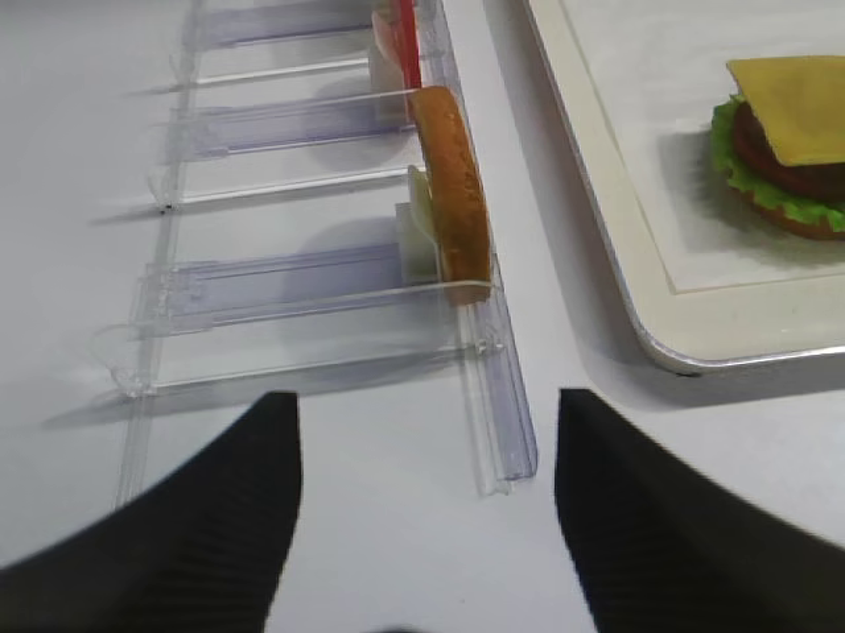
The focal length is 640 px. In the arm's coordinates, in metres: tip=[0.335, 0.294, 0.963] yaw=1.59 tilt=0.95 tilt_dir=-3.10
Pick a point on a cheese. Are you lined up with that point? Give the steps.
Cheese: at (794, 92)
Going straight down, the gripper lands at: (436, 580)
Offset right in the image ≈ 0.186 m
Offset up in the image ≈ 0.218 m
Image right, in the arm's axes = (cos(yaw), sin(yaw)) = (cos(1.59), sin(1.59)) = (-0.019, 1.000)
Image up, in the arm's axes = (-sin(yaw), cos(yaw)) = (-1.000, -0.019)
Move = offset right * image right + offset up * image up = 0.186 * (-0.019, 1.000) + 0.218 * (-1.000, -0.019) = (-0.222, 0.182) m
Target = tip + move = (0.335, 0.294) + (-0.222, 0.182) = (0.113, 0.476) m
Length of the move = sqrt((-0.222)^2 + 0.182^2) = 0.287 m
Lined up (within 0.02 m)? 0.287 >= 0.02, so no
